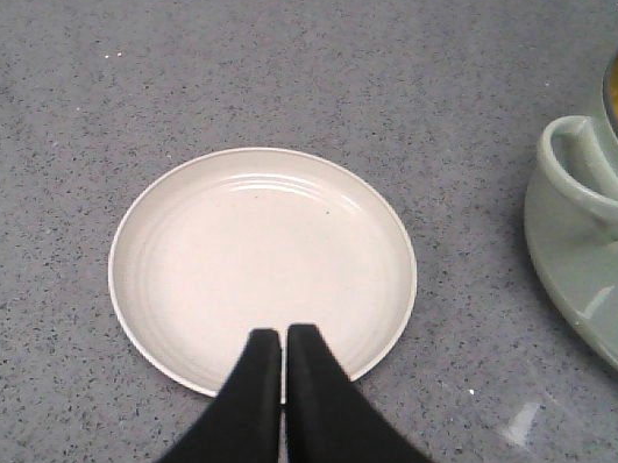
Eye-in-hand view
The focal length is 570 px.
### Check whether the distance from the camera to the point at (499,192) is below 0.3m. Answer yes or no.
No.

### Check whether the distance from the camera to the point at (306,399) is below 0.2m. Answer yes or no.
Yes.

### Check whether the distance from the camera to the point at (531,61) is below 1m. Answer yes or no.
Yes.

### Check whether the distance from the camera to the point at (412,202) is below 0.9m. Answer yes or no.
Yes.

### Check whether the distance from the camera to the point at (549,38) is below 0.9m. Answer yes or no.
Yes.

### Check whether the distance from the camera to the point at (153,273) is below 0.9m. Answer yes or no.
Yes.

